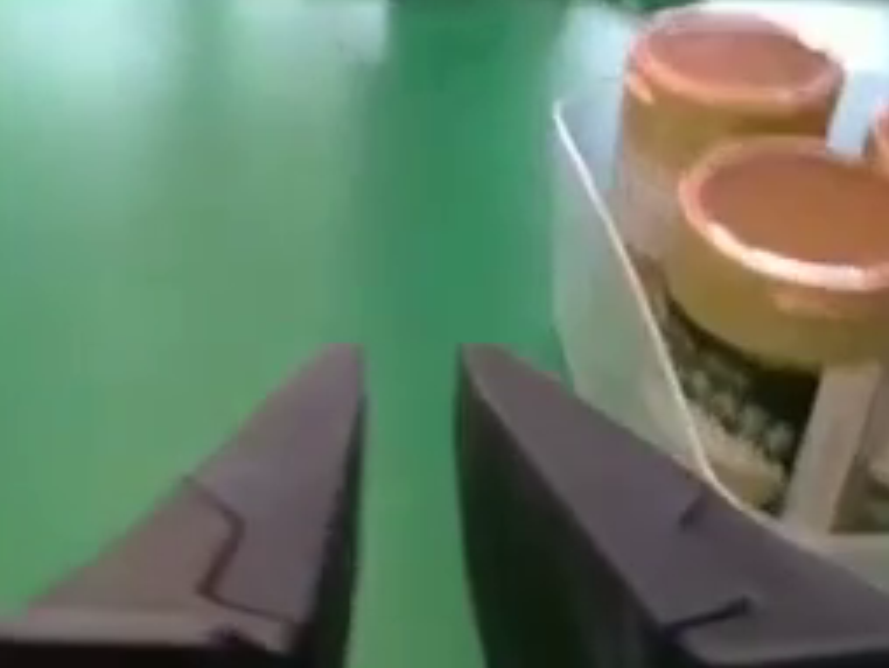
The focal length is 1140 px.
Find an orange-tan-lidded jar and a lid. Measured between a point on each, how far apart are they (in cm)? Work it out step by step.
Orange-tan-lidded jar: pixel (810, 239), depth ≈ 25.3 cm
Lid: pixel (726, 61), depth ≈ 31.4 cm
Gap in the image plane ≈ 4.7 cm
Depth gap = 31.4 − 25.3 = 6.1 cm
Straight-line distance = √(gap in the image plane² + depth gap²) = √(4.7² + 6.1²) = 7.7 cm
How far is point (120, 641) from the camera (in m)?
0.03
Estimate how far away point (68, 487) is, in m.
0.34
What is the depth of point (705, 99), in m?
0.30
